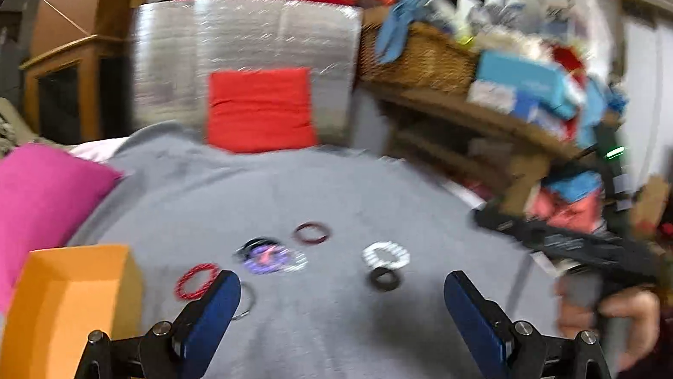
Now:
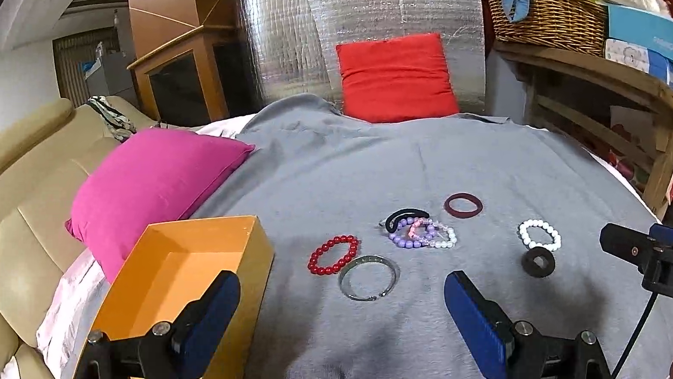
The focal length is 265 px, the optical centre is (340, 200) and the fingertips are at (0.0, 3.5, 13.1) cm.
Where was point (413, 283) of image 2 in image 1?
[268, 303]
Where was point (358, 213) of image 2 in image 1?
[217, 242]
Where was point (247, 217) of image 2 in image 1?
[120, 246]
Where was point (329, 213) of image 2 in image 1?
[191, 242]
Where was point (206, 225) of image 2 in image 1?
[84, 253]
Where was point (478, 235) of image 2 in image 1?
[325, 259]
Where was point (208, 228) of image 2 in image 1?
[86, 257]
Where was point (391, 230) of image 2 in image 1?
[246, 257]
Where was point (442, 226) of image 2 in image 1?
[292, 252]
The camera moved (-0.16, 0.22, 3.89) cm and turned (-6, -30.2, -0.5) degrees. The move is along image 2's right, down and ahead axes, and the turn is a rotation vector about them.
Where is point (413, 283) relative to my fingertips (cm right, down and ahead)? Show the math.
In image 1: (268, 303)
Lens distortion: too large to triangulate
Depth by eye: about 26.0 cm
Right of the camera: about 7.7 cm
Down from the camera: about 8.6 cm
Offset = (right, down, depth) - fingertips = (7.7, 8.6, 26.0) - (0.0, 3.5, 13.1) = (7.7, 5.1, 12.9) cm
Between the fingers? no
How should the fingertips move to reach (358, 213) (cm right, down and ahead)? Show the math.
In image 1: (217, 242)
Lens distortion: small
Without the rotation = (217, 242) rotated by (6, 30.2, 0.5) degrees = (365, 210)
Shift in x = 365 - 358 = 7 px, too small to triangulate
Depth by eye: about 37.8 cm
Right of the camera = (x - centre x) * depth / focal length = (358 - 340) * 37.8 / 265 = 2.6 cm
Down from the camera = (y - centre y) * depth / focal length = (213 - 200) * 37.8 / 265 = 1.9 cm
Offset = (right, down, depth) - fingertips = (2.6, 1.9, 37.8) - (0.0, 3.5, 13.1) = (2.6, -1.6, 24.7) cm
Between the fingers? no
